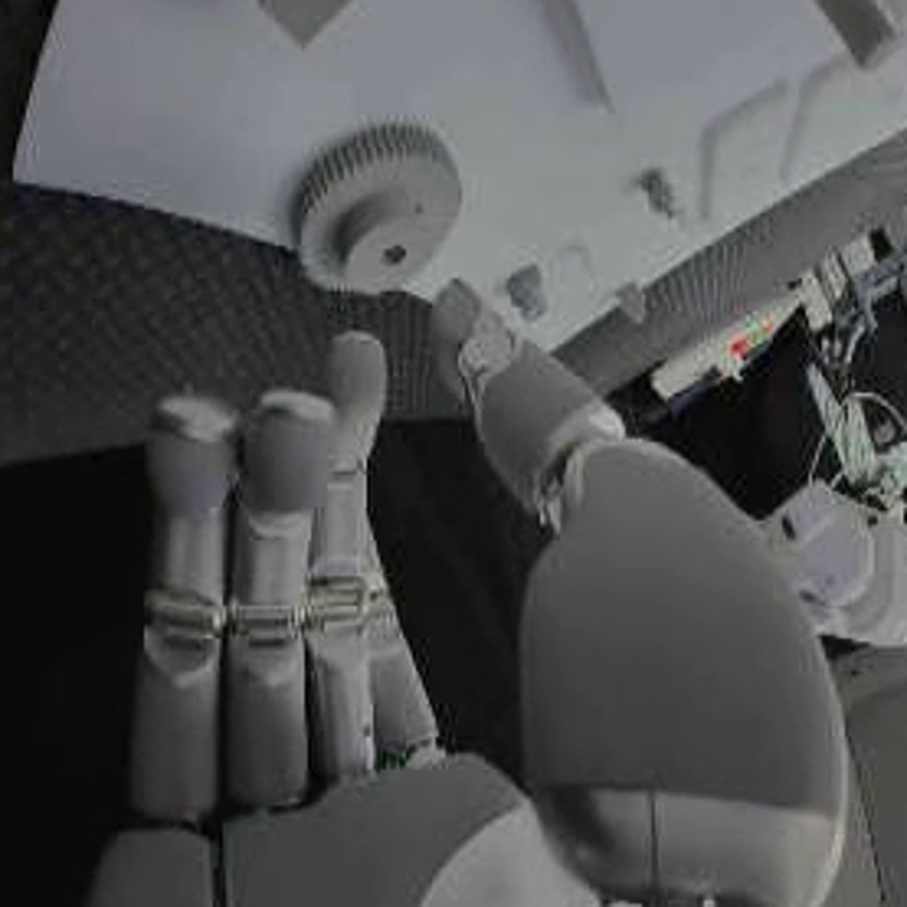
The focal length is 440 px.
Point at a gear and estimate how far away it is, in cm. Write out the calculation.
Location: (378, 204)
Endpoints: (378, 129), (378, 293)
Span in pixels = 293 - 129 = 164 px
Real span ≈ 4.8 cm
Distance from the camera = focal length × real span / span in pixels = 440 × 4.8 / 164 = 12.9 cm
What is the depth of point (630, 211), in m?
0.22
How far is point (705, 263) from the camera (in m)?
0.35
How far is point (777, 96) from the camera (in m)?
0.14
